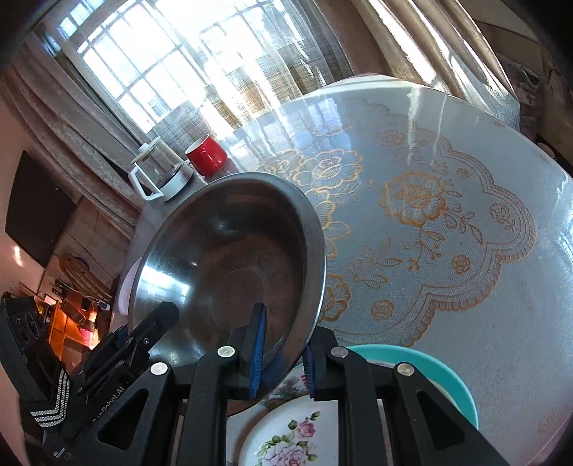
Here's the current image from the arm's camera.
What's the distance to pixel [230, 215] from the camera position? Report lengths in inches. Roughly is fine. 7 in.
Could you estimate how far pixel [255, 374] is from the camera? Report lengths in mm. 74 mm.
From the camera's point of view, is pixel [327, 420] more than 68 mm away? Yes.
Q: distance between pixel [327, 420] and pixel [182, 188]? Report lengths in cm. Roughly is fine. 63 cm.
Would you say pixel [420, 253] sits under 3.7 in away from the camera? No.
